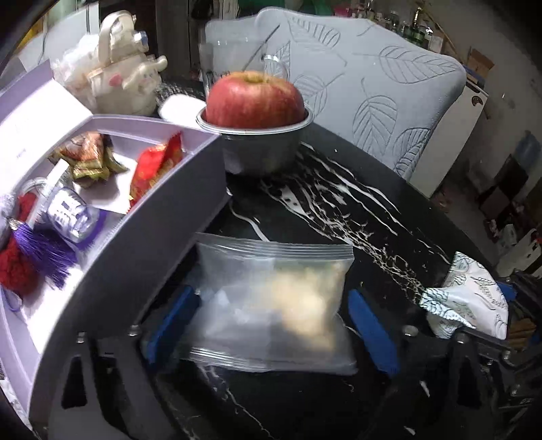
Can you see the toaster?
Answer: no
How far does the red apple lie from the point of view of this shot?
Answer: roughly 118 mm
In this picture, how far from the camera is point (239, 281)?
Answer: roughly 123 mm
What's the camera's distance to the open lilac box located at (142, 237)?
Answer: roughly 88 mm
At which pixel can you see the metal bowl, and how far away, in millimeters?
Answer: (264, 149), 141 mm
